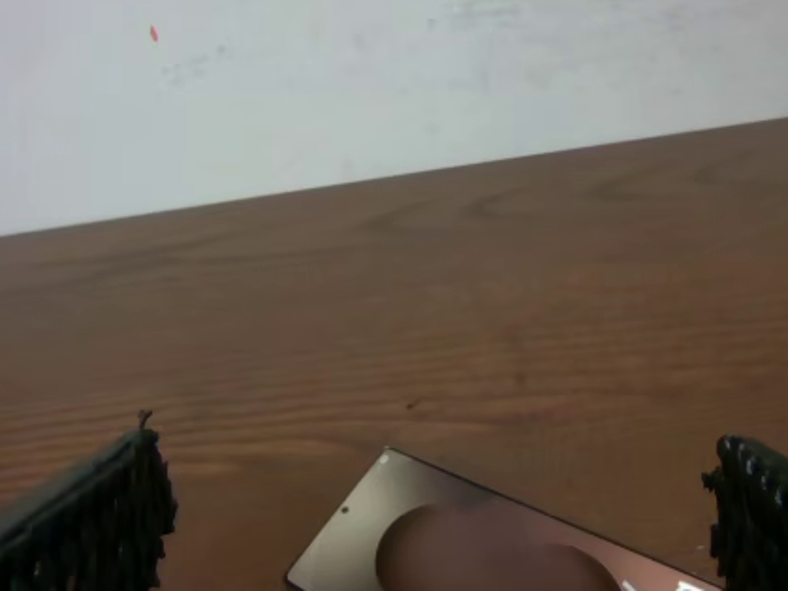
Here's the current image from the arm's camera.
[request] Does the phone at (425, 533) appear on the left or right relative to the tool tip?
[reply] left
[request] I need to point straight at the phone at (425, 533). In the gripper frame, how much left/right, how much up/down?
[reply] left 1.3 cm and down 15.0 cm
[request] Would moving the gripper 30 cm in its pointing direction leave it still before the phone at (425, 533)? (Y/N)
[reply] N
